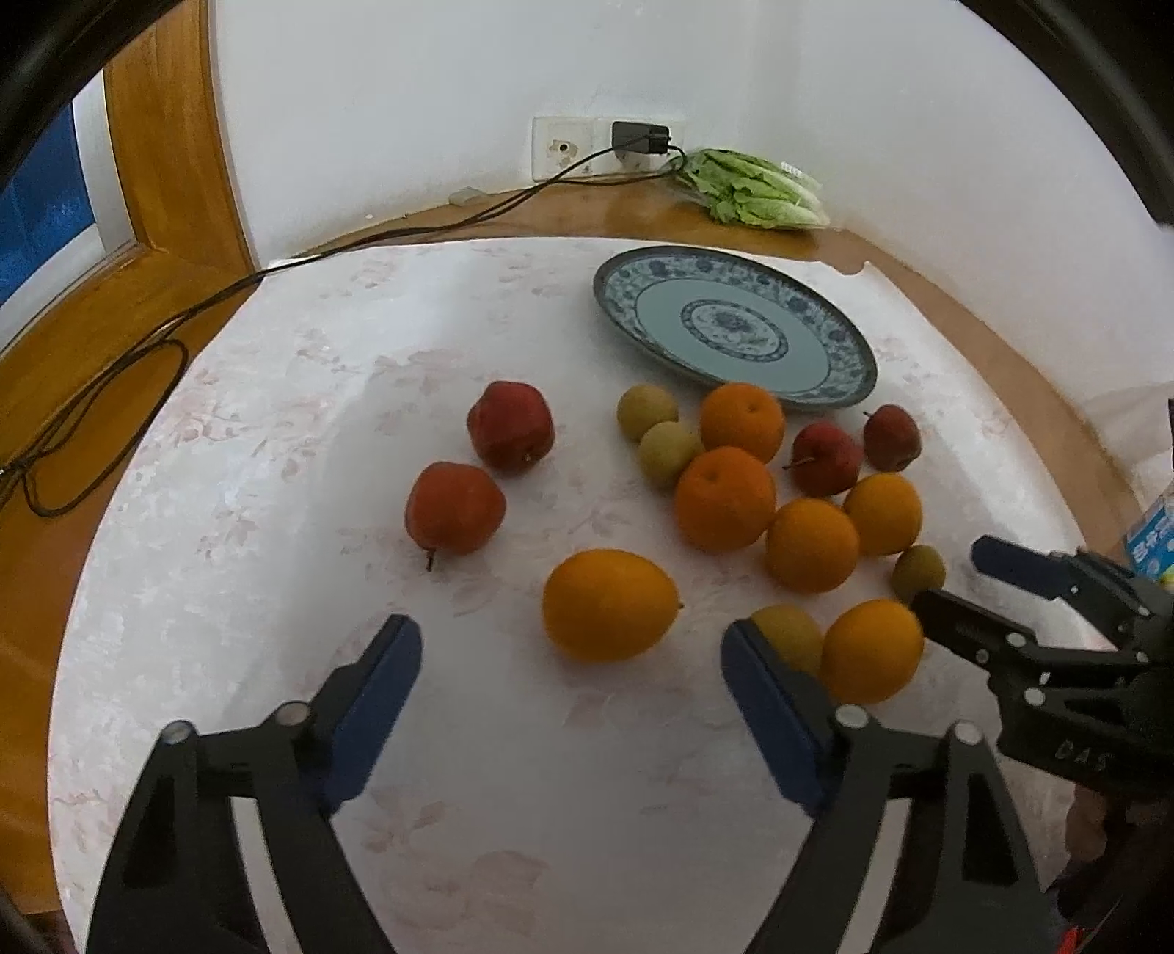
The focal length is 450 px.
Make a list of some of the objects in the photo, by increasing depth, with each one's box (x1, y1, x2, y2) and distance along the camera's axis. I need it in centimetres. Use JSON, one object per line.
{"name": "orange fruit", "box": [820, 599, 925, 705], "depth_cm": 10.4}
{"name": "orange fruit", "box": [542, 549, 679, 663], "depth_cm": 11.0}
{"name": "small green fruit", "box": [750, 604, 823, 677], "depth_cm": 11.5}
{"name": "orange fruit", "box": [766, 498, 860, 594], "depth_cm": 12.8}
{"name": "orange fruit", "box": [674, 446, 776, 553], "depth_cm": 13.6}
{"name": "orange fruit", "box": [843, 473, 923, 556], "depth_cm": 13.9}
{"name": "red apple", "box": [467, 381, 555, 474], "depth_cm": 15.1}
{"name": "orange fruit", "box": [700, 382, 786, 463], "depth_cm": 15.6}
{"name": "red apple", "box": [788, 420, 864, 497], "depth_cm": 15.7}
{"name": "small green fruit", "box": [638, 420, 704, 491], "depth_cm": 15.7}
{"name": "red apple", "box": [863, 404, 922, 472], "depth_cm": 17.0}
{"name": "small green fruit", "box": [616, 384, 679, 443], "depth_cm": 17.2}
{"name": "blue patterned plate", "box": [594, 246, 877, 411], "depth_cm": 24.8}
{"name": "green lettuce", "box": [678, 149, 830, 229], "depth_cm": 39.2}
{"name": "black power adapter", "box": [612, 121, 671, 155], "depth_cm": 40.0}
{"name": "white wall socket", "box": [531, 117, 685, 181], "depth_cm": 41.7}

